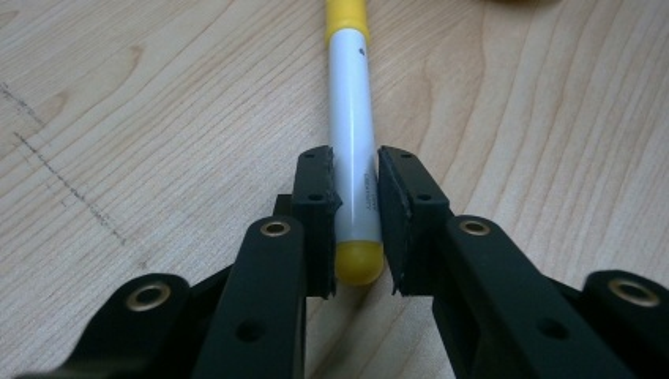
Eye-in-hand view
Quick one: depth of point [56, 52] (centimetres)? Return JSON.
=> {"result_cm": 13.9}
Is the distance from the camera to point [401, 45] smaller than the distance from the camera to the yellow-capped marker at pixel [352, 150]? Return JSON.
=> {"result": false}
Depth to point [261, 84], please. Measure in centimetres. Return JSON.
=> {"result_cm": 13.3}
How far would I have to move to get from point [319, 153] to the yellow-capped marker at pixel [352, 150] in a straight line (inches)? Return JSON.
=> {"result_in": 0.4}
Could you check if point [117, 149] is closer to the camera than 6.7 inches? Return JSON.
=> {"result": true}
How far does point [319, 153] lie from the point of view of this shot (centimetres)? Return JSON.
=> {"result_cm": 9.5}
